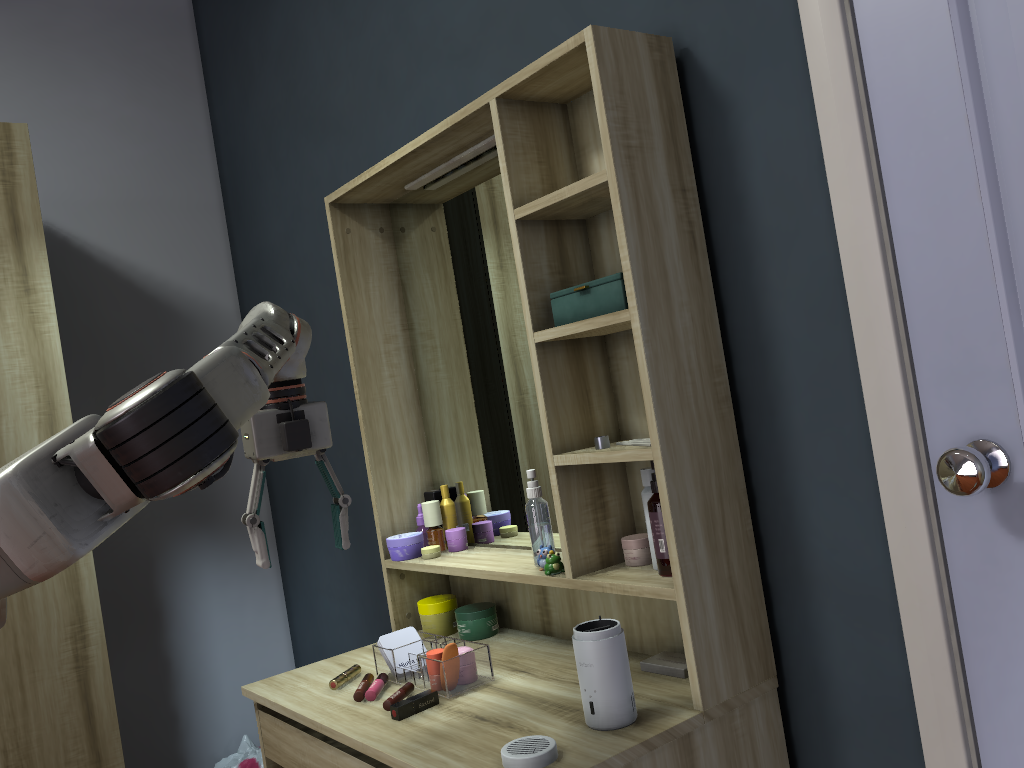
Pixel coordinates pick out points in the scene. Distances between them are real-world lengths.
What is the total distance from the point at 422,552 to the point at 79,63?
5.754 ft

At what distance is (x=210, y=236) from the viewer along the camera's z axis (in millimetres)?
2643

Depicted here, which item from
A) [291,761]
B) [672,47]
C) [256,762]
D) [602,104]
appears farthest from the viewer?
[256,762]

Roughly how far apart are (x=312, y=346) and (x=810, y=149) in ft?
4.891

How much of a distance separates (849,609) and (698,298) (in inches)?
17.24

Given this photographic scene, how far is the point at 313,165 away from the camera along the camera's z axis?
7.144 feet

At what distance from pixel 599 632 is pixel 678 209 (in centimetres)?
55.4

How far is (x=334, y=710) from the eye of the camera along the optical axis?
4.486ft

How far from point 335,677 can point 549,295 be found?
2.352ft

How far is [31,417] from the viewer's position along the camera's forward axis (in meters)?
1.835

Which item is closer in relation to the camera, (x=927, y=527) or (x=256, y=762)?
(x=927, y=527)

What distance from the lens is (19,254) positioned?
1854mm

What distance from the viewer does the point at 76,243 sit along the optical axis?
7.961 feet

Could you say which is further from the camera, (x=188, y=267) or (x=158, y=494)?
(x=188, y=267)

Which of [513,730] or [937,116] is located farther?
[513,730]

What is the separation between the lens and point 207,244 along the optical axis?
8.645 ft

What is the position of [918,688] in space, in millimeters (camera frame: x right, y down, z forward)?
(474, 355, 1059)

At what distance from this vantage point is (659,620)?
4.483ft

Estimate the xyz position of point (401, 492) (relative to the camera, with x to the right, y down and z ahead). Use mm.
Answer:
(-219, 215, 1797)

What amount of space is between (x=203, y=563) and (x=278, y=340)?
1.661 meters

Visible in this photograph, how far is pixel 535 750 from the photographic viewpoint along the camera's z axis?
41.32 inches

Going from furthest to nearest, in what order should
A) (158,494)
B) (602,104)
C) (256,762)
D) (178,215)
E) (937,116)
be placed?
(178,215) > (256,762) > (602,104) > (937,116) > (158,494)

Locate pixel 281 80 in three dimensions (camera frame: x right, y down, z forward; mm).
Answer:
(-575, -757, 2263)
